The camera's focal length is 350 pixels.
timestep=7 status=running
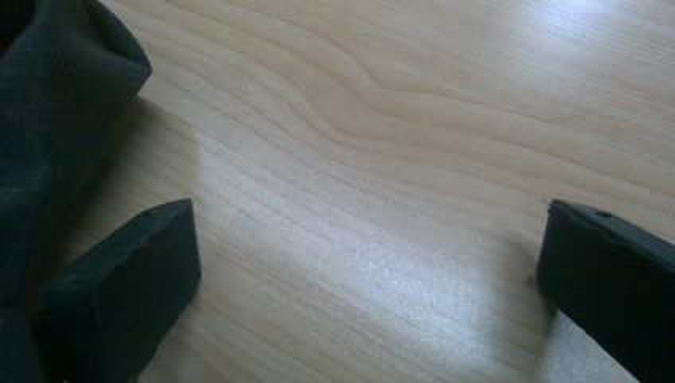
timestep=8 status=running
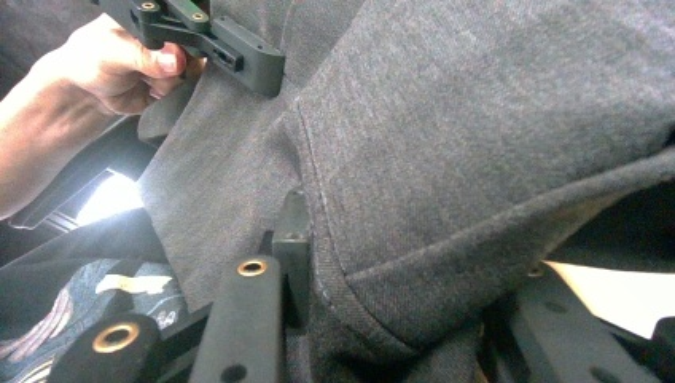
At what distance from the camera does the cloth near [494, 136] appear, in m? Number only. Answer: 0.061
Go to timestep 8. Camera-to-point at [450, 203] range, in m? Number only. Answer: 0.064
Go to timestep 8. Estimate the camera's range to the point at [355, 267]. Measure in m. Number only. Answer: 0.073
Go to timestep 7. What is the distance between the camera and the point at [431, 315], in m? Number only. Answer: 0.094
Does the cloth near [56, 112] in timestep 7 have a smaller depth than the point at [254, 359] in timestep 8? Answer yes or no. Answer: no
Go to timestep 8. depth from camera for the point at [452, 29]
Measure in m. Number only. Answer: 0.074
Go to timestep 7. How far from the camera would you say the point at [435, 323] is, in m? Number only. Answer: 0.093
